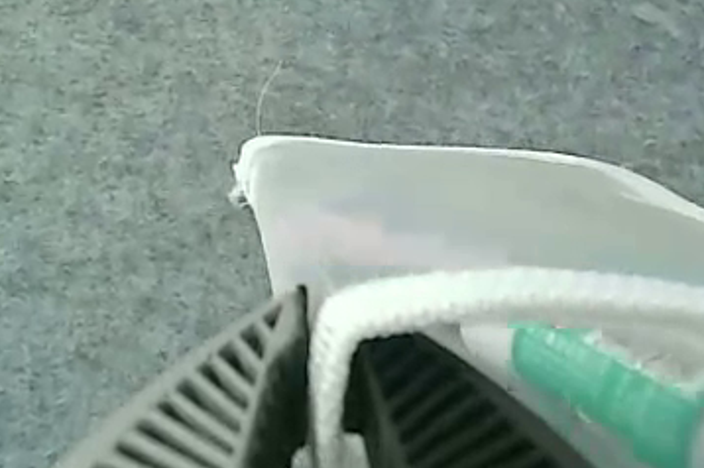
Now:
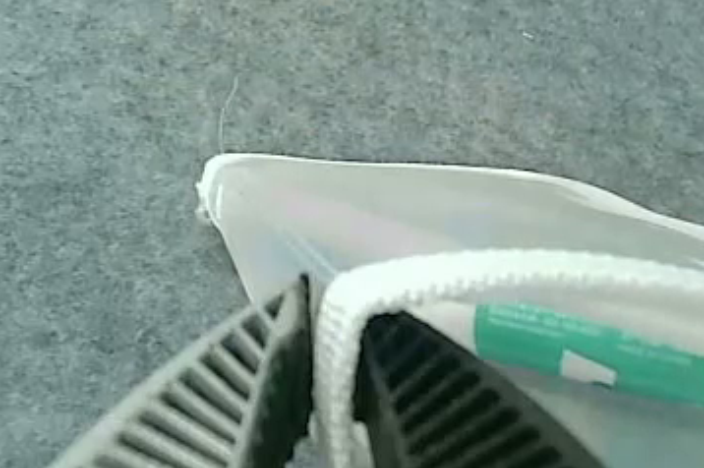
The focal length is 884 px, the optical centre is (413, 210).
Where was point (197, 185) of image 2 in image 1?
moved
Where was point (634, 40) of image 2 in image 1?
out of view
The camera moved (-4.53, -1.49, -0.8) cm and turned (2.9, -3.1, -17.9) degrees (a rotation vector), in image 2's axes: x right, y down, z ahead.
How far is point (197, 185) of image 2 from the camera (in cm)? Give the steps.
Same point in image 1: it moved, so can't triangulate
Estimated depth ≈ 29.5 cm
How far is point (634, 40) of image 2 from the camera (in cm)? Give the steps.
Same point in image 1: out of view, so can't triangulate
Estimated depth ≈ 35.4 cm
